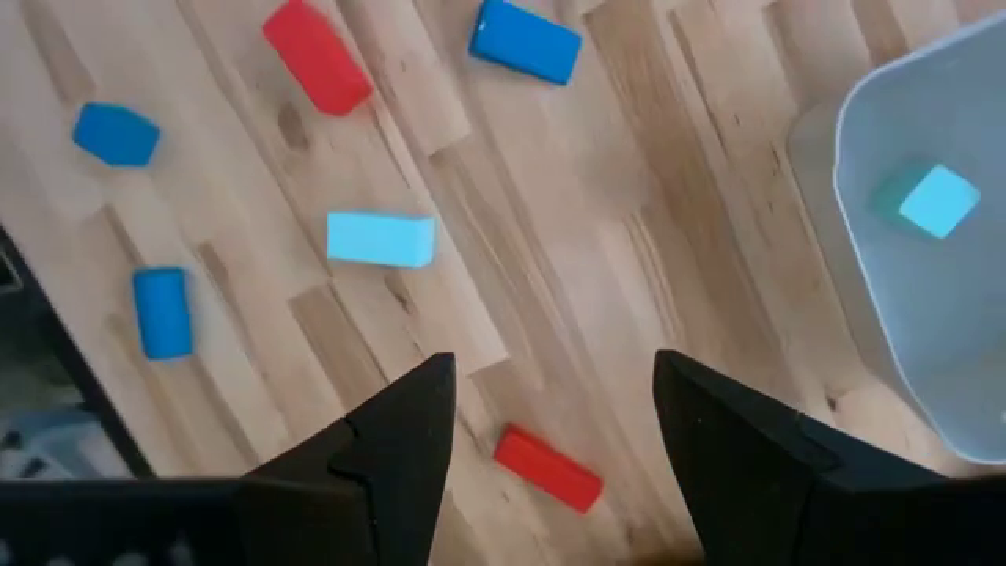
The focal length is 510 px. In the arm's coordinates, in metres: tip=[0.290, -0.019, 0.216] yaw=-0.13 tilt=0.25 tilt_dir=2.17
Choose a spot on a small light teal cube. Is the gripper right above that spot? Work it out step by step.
Small light teal cube: pixel (928, 197)
Spot straight below the gripper: (590, 254)
Gap right in the picture ≈ 0.177 m
Gap up in the picture ≈ 0.037 m
Picture right, in the arm's axes = (cos(yaw), sin(yaw)) = (cos(-0.13), sin(-0.13)) = (0.992, -0.130)
Picture up, in the arm's axes = (-sin(yaw), cos(yaw)) = (0.130, 0.992)
Move = gap right × picture right + gap up × picture up = 0.177 × (0.992, -0.130) + 0.037 × (0.130, 0.992) = (0.180, 0.014) m
Goal = tip + move = (0.290, -0.019) + (0.180, 0.014) = (0.470, -0.005) m
Distance to move = √(0.180² + 0.014²) = 0.181 m
Lined up (within 0.02 m)? 0.181 ≥ 0.02, so no
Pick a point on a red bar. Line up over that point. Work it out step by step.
Red bar: pixel (525, 455)
Spot straight below the gripper: (590, 254)
Gap right in the picture ≈ -0.039 m
Gap up in the picture ≈ -0.138 m
Picture right, in the arm's axes = (cos(yaw), sin(yaw)) = (cos(-0.13), sin(-0.13)) = (0.992, -0.130)
Picture up, in the arm's axes = (-sin(yaw), cos(yaw)) = (0.130, 0.992)
Move = gap right × picture right + gap up × picture up = -0.039 × (0.992, -0.130) + (-0.138) × (0.130, 0.992) = (-0.057, -0.132) m
Goal = tip + move = (0.290, -0.019) + (-0.057, -0.132) = (0.233, -0.151) m
Distance to move = √((-0.057)² + (-0.132)²) = 0.144 m
Lined up already (within 0.02 m)? 0.144 ≥ 0.02, so no
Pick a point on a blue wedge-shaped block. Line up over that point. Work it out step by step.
Blue wedge-shaped block: pixel (117, 134)
Spot straight below the gripper: (590, 254)
Gap right in the picture ≈ -0.312 m
Gap up in the picture ≈ 0.077 m
Picture right, in the arm's axes = (cos(yaw), sin(yaw)) = (cos(-0.13), sin(-0.13)) = (0.992, -0.130)
Picture up, in the arm's axes = (-sin(yaw), cos(yaw)) = (0.130, 0.992)
Move = gap right × picture right + gap up × picture up = -0.312 × (0.992, -0.130) + 0.077 × (0.130, 0.992) = (-0.299, 0.117) m
Goal = tip + move = (0.290, -0.019) + (-0.299, 0.117) = (-0.009, 0.098) m
Distance to move = √((-0.299)² + 0.117²) = 0.321 m
Lined up already (within 0.02 m)? 0.321 ≥ 0.02, so no
